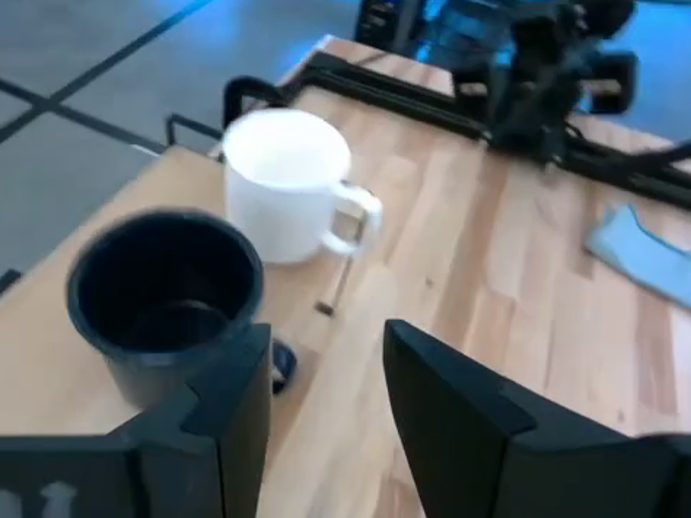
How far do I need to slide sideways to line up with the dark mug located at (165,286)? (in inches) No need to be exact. Looks like 4 in to the left.
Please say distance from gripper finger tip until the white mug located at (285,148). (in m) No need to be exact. 0.25 m.
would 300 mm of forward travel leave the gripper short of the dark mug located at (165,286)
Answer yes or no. no
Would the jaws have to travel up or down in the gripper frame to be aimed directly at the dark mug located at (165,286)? You'd move down.
